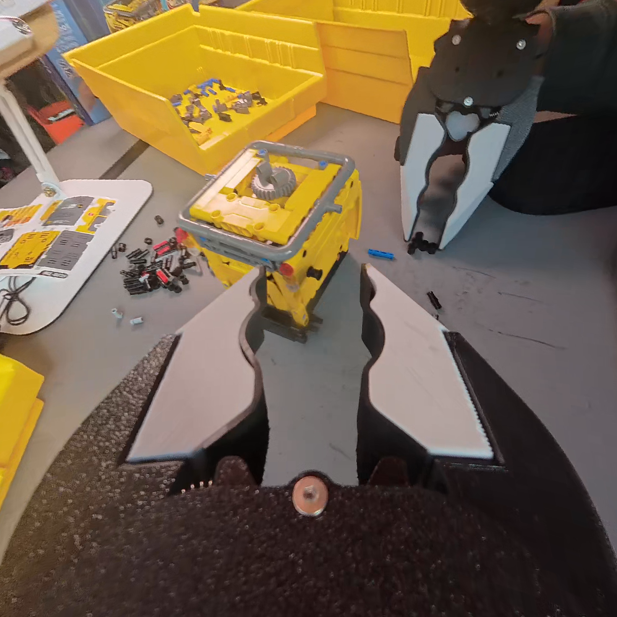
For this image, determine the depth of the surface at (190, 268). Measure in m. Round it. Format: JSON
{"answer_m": 0.31}

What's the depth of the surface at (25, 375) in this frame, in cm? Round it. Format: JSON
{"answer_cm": 22}

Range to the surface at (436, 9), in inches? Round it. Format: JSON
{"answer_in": 17}

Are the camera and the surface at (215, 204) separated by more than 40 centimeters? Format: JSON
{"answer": false}

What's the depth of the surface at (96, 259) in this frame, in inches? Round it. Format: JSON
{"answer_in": 13}

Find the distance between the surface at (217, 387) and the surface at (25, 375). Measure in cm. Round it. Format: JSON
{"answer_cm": 23}

